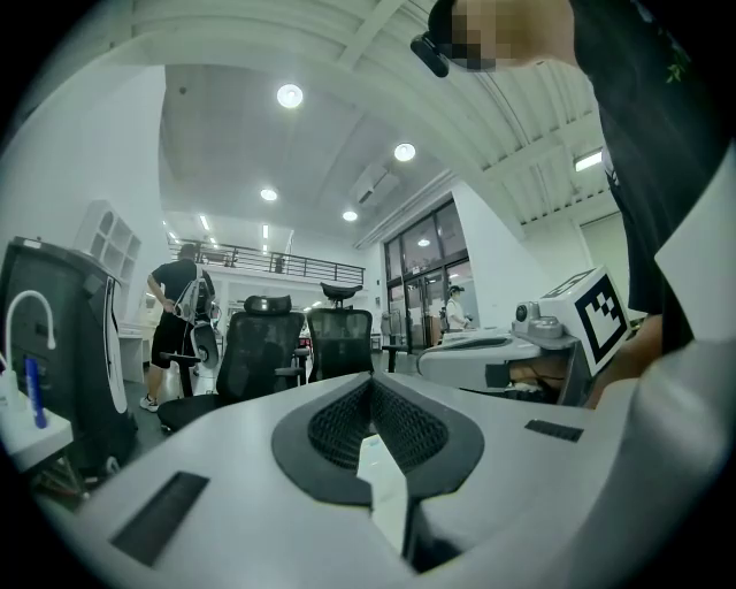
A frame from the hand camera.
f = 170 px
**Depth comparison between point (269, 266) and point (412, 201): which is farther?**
point (269, 266)

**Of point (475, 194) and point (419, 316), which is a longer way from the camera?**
point (419, 316)

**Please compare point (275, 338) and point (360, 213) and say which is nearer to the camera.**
point (275, 338)

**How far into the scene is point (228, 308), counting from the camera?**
4.68 m

